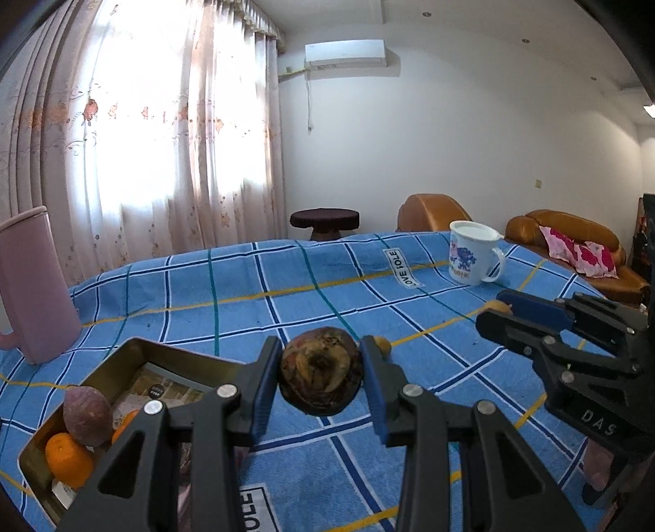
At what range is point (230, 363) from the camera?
0.172 meters

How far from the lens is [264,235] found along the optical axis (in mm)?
2153

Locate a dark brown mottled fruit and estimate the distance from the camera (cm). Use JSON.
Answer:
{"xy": [321, 377], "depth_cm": 9.4}

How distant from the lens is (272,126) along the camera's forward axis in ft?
6.883

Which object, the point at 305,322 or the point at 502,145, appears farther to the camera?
the point at 502,145

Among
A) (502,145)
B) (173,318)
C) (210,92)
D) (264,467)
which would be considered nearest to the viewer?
(264,467)

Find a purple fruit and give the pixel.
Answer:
[85,416]

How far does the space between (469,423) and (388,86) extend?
2.752m

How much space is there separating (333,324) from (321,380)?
211mm

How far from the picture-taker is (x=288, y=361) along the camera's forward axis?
0.100 metres

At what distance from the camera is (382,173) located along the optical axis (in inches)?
92.18

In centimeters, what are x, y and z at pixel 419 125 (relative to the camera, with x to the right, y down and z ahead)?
(91.5, -139.8, 210.2)

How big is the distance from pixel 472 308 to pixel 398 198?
2.256 m

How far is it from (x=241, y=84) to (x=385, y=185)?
1.643m

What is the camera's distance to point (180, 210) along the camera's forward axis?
1196mm

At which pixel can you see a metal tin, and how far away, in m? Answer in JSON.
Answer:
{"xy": [133, 355], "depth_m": 0.187}

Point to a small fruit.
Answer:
(384, 346)

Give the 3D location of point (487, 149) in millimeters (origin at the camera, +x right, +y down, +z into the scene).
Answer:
(1665, -1228, 2022)

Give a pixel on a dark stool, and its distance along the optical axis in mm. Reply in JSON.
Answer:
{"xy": [324, 220], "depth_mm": 2039}

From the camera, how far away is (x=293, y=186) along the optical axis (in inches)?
99.60

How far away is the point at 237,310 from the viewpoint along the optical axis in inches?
12.88

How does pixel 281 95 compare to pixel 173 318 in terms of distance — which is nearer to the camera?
pixel 173 318
